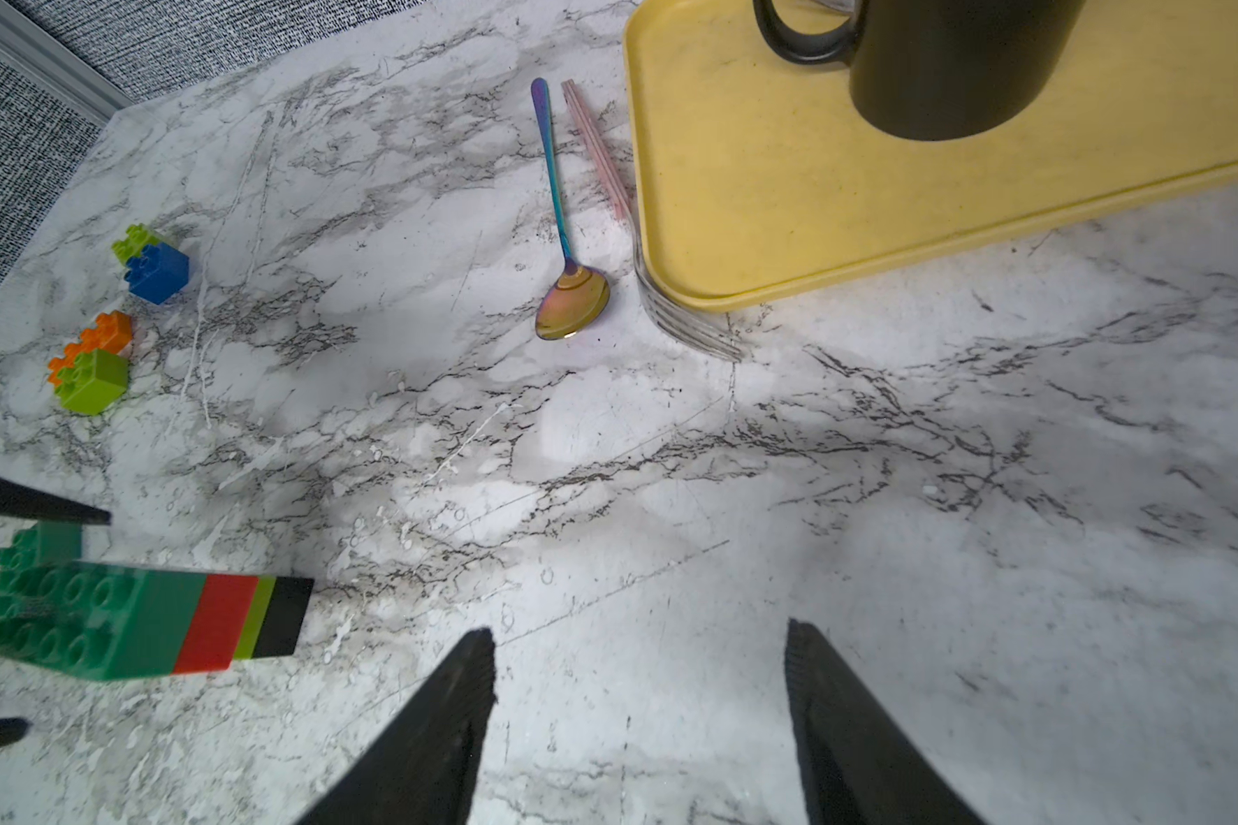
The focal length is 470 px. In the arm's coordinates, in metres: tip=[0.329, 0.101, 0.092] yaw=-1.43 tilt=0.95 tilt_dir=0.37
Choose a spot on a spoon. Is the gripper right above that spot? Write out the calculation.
Spoon: at (579, 293)
Spot straight below the gripper: (709, 652)
Offset right in the picture: about -0.050 m
Offset up in the picture: about 0.143 m
Picture right, in the arm's axes = (cos(yaw), sin(yaw)) = (cos(-1.43), sin(-1.43)) = (0.140, -0.990)
Picture up, in the arm's axes = (-sin(yaw), cos(yaw)) = (0.990, 0.140)
Move = offset right * picture right + offset up * picture up = -0.050 * (0.140, -0.990) + 0.143 * (0.990, 0.140) = (0.135, 0.070) m
New position = tip + move = (0.329, 0.101) + (0.135, 0.070) = (0.464, 0.171) m
Distance to move = sqrt(0.135^2 + 0.070^2) = 0.152 m
Lined up (within 0.02 m)? 0.152 >= 0.02, so no
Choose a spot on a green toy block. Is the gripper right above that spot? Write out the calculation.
Green toy block: at (90, 619)
Spot straight below the gripper: (709, 652)
Offset right in the picture: about -0.190 m
Offset up in the picture: about 0.008 m
Picture right, in the arm's axes = (cos(yaw), sin(yaw)) = (cos(-1.43), sin(-1.43)) = (0.140, -0.990)
Picture up, in the arm's axes = (-sin(yaw), cos(yaw)) = (0.990, 0.140)
Move = offset right * picture right + offset up * picture up = -0.190 * (0.140, -0.990) + 0.008 * (0.990, 0.140) = (-0.019, 0.189) m
New position = tip + move = (0.329, 0.101) + (-0.019, 0.189) = (0.310, 0.290) m
Distance to move = sqrt((-0.019)^2 + 0.189^2) = 0.190 m
Lined up (within 0.02 m)? 0.190 >= 0.02, so no
